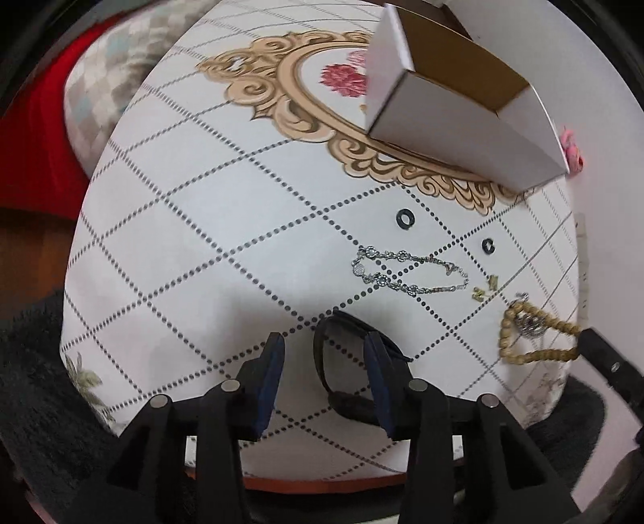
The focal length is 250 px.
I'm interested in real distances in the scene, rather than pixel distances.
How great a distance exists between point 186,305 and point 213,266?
0.029 meters

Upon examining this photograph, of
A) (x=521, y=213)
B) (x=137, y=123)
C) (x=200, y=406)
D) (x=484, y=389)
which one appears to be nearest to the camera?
(x=200, y=406)

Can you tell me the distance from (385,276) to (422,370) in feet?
0.239

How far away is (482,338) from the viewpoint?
0.166 m

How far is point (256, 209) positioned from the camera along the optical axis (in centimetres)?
14.3

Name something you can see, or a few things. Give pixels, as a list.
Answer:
- thin silver link bracelet (407, 272)
- black band bracelet (342, 363)
- wooden bead bracelet (527, 339)

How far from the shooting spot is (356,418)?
0.140m

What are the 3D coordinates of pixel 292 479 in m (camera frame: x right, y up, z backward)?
(-0.022, -0.149, -0.132)

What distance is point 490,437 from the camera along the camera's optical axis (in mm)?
47

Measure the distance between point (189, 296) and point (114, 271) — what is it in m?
0.063

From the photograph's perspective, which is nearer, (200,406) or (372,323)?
(200,406)

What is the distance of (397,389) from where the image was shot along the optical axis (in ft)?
0.253

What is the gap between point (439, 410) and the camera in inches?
2.47

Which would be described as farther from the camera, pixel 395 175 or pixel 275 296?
pixel 395 175

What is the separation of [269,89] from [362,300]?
17.3cm

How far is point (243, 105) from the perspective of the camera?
146 millimetres

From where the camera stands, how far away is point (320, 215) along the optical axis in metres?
0.150

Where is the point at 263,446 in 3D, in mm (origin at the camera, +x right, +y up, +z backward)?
(-40, -114, -132)
